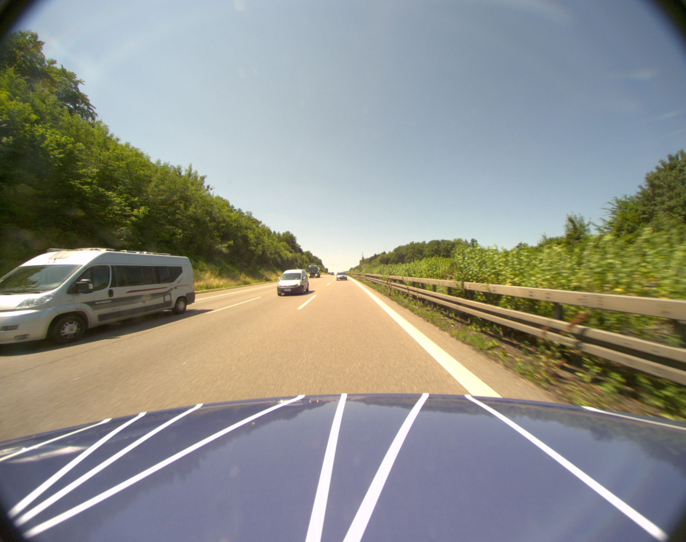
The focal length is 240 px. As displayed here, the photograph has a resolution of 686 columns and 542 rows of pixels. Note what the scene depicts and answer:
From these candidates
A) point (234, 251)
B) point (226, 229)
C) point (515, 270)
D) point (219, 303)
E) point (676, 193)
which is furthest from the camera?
point (234, 251)

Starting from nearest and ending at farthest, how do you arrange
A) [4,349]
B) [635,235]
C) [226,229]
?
1. [4,349]
2. [635,235]
3. [226,229]

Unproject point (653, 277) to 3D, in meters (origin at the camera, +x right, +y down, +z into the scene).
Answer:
(5.37, 0.06, 4.19)

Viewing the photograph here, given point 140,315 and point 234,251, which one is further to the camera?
point 234,251

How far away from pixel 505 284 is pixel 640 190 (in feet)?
98.0

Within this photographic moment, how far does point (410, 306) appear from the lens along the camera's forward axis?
10.4m

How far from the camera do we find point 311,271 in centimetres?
6899

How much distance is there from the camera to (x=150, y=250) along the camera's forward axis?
2631cm

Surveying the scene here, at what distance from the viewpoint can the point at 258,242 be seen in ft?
198

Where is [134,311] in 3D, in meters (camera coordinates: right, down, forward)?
(-6.79, 1.23, 7.81)

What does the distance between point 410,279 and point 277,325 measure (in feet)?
22.9

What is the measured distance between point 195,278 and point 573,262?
1336 centimetres

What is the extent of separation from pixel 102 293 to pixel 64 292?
0.70 metres

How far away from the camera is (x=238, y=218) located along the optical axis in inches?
1872

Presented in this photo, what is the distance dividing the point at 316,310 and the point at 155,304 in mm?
5894

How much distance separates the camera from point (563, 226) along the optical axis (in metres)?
30.2

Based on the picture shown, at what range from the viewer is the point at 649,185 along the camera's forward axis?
20533 mm

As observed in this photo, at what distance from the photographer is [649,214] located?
67.7 feet

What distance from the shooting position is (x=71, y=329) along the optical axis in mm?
5961

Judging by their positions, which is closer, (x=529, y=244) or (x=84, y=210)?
(x=84, y=210)

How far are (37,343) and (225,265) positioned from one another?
120ft

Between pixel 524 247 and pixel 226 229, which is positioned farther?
pixel 226 229

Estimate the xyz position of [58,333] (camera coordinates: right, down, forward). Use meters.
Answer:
(-6.80, 1.42, 5.72)
